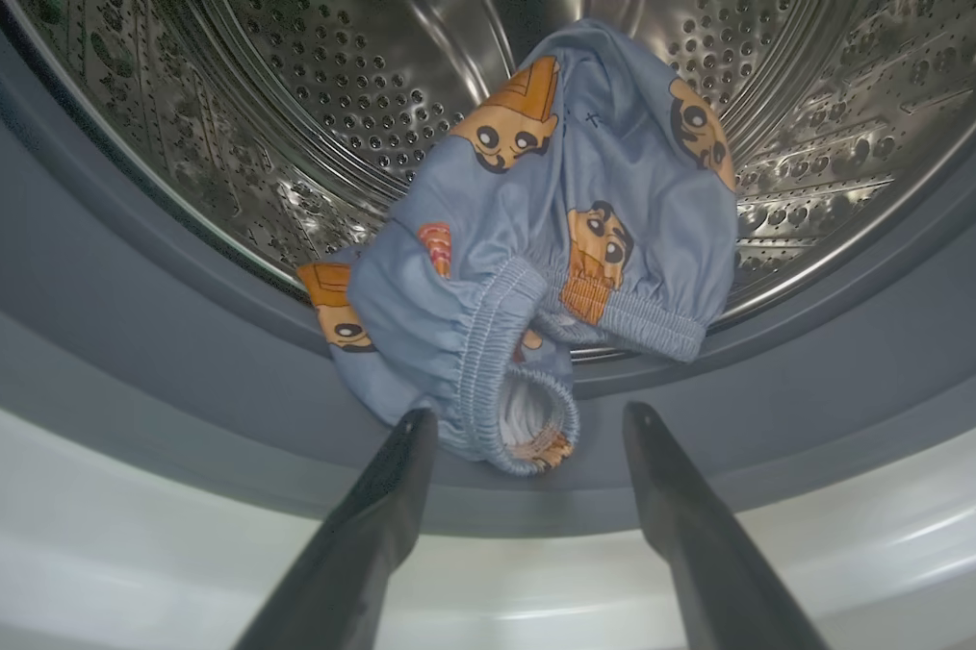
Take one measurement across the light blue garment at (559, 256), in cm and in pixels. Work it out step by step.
Physical span ≈ 16.0 cm
Endpoints: (413, 398), (710, 110)
Span in the image = √((710 - 413)² + (398 - 110)²) = 414 px
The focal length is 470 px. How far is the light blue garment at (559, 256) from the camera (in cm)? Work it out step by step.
Distance from the camera = focal length · physical span / span in the image = 470 · 16.0 / 414 = 18.2 cm
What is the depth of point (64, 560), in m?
0.14
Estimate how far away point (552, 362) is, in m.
0.17
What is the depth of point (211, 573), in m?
0.15
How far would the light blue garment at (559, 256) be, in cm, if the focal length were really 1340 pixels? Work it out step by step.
Distance from the camera = focal length · physical span / span in the image = 1340 · 16.0 / 414 = 51.8 cm
